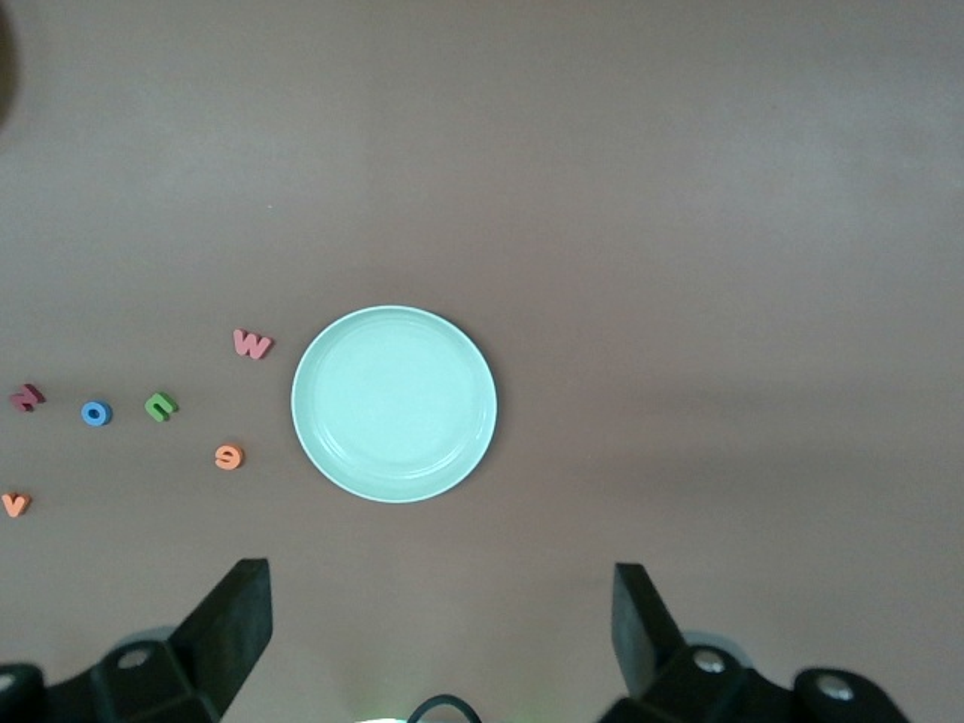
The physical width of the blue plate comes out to 20 cm.
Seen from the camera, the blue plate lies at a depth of 58 cm.
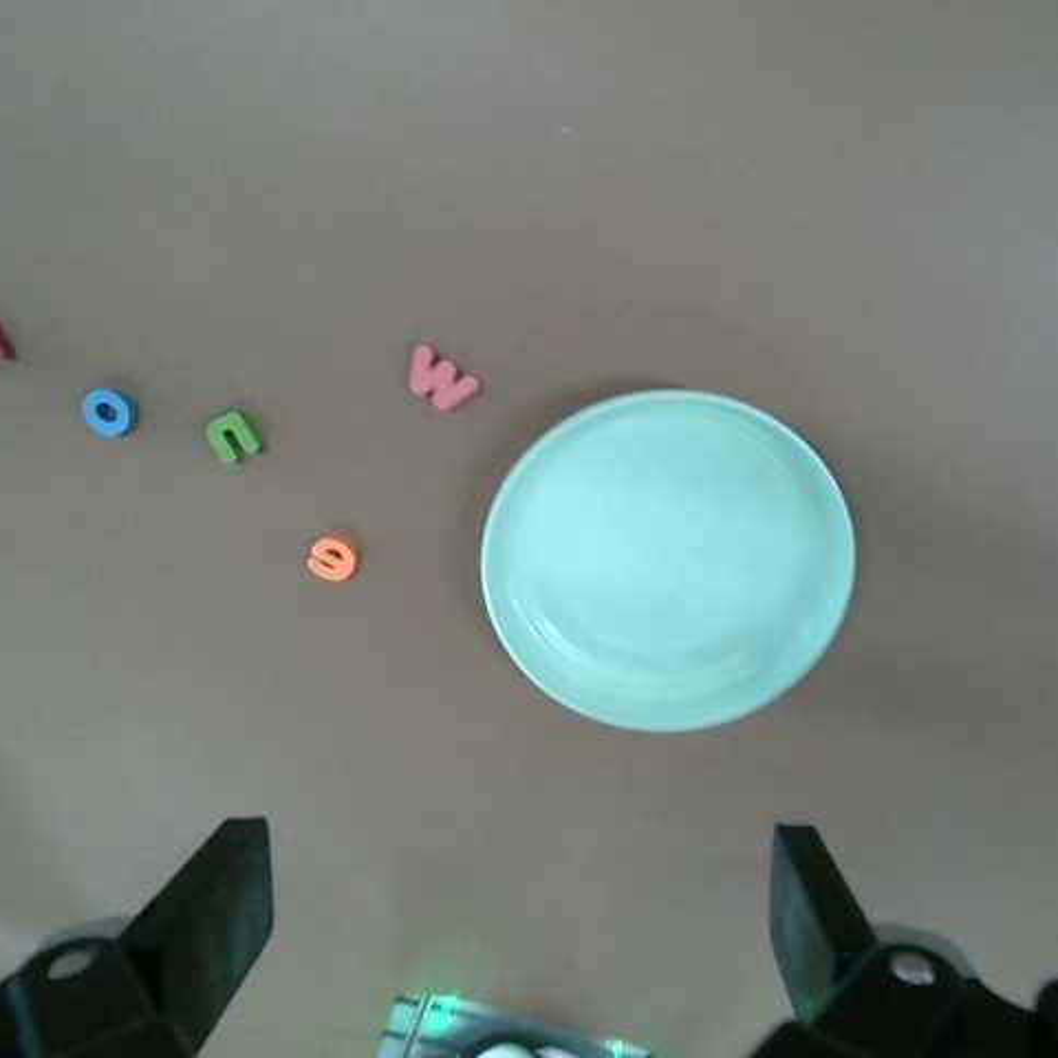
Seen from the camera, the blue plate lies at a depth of 47 cm.
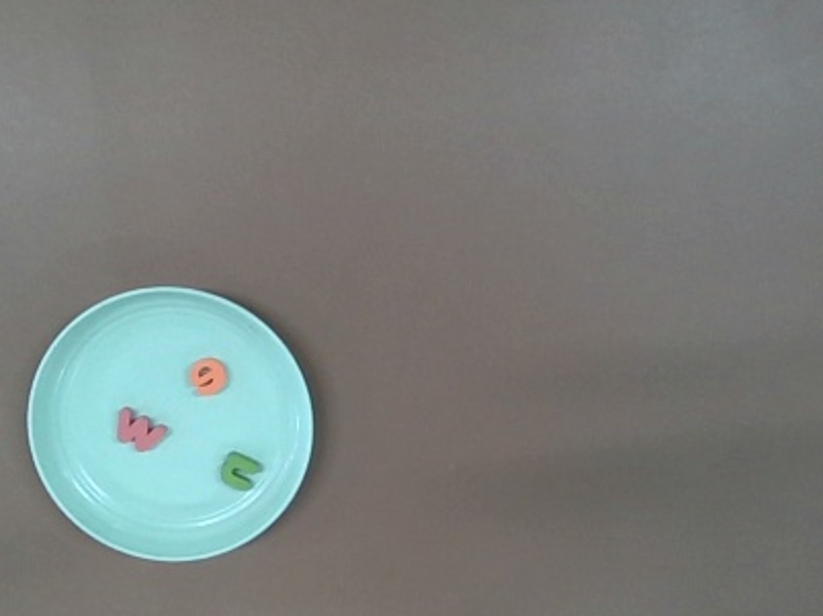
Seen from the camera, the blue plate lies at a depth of 59 cm.
